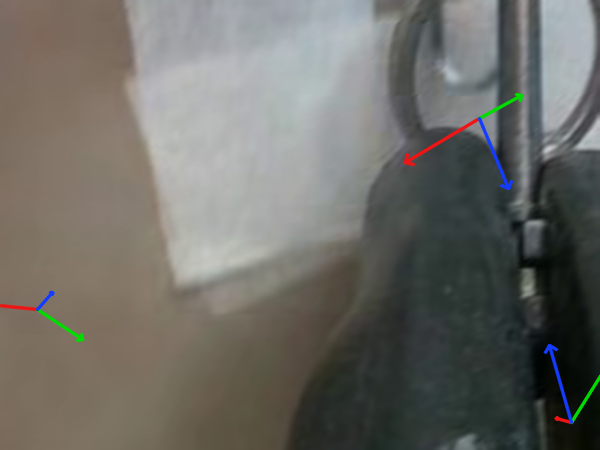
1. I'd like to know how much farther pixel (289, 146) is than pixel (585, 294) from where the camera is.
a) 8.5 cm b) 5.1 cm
b)
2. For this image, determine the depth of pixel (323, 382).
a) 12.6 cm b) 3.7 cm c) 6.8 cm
c)
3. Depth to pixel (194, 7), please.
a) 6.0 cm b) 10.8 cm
b)
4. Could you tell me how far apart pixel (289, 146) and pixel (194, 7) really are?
2.3 cm
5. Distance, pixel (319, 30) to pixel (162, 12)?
2.1 cm
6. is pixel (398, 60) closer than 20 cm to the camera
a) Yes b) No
a)
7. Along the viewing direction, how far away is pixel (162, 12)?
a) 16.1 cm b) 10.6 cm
b)
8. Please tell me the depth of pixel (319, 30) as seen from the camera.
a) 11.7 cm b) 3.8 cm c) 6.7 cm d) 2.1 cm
a)
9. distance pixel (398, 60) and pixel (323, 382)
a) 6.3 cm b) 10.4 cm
a)
